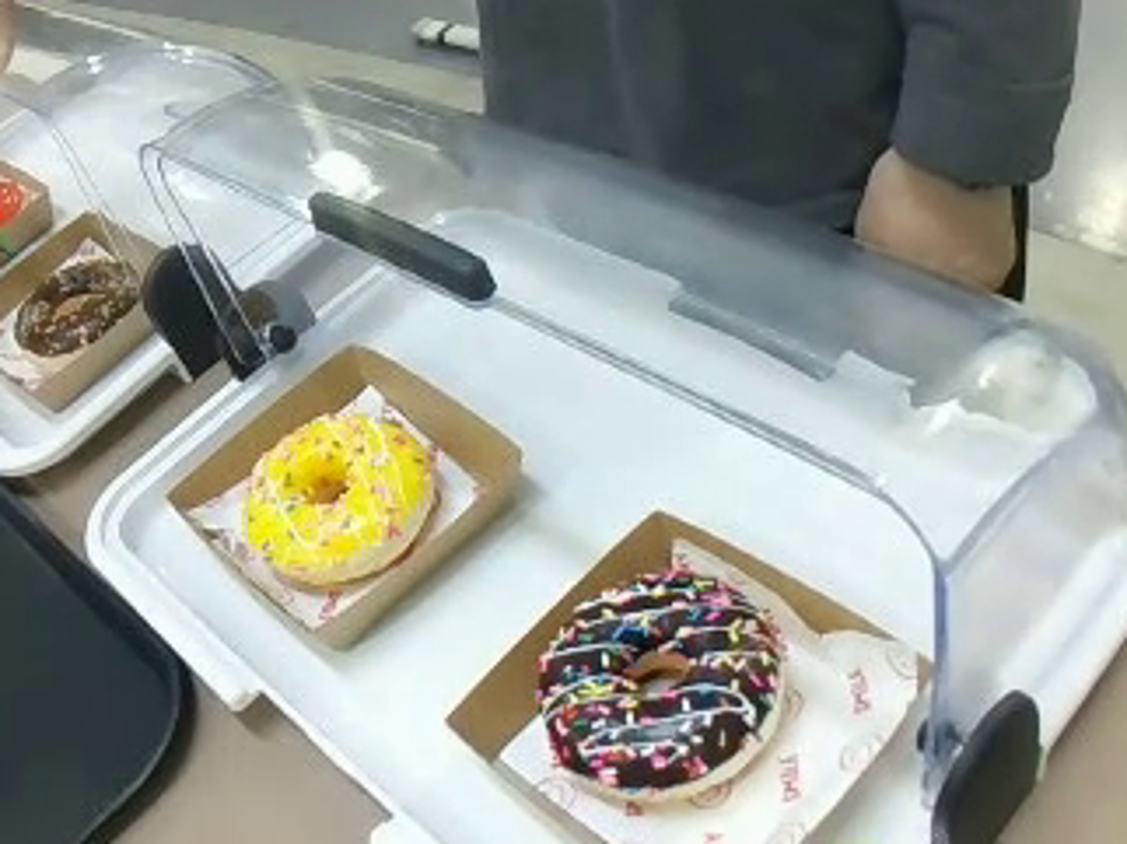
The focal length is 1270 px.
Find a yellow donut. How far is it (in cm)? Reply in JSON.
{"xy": [341, 492], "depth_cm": 59.9}
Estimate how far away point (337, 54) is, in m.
2.63
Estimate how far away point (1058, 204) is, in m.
1.76
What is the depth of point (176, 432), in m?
0.68
